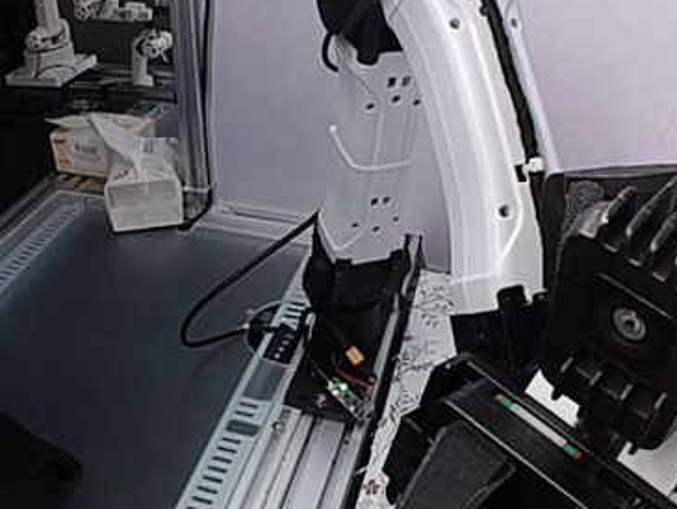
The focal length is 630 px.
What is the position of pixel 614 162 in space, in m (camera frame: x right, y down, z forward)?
(0.318, -0.107, 0.677)

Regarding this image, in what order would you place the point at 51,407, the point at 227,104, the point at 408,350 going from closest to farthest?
the point at 51,407, the point at 408,350, the point at 227,104

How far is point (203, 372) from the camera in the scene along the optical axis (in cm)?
60.2

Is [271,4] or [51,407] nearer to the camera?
[51,407]

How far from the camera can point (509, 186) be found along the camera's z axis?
10.88 inches

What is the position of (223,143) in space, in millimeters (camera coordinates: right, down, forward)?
(-147, -143, 797)

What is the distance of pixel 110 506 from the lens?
0.467 metres

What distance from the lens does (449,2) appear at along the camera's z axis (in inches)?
11.20

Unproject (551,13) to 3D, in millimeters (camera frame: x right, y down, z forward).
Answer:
(225, -253, 609)

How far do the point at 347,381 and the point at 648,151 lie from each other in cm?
42.7

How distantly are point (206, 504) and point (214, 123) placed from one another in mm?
482

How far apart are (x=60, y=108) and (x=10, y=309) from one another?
674 millimetres

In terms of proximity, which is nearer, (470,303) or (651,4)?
(470,303)

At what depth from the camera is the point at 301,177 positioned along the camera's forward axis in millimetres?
796

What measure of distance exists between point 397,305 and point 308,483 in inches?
9.79

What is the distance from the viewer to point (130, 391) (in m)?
0.575

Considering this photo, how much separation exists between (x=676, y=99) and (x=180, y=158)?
613mm

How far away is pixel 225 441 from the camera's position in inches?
21.01

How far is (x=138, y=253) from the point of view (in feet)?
2.473

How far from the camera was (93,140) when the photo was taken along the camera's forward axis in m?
0.856

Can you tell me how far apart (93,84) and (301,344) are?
85.8 cm

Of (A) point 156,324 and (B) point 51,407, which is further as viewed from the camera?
(A) point 156,324

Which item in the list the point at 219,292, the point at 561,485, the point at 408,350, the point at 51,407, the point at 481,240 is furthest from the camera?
the point at 219,292
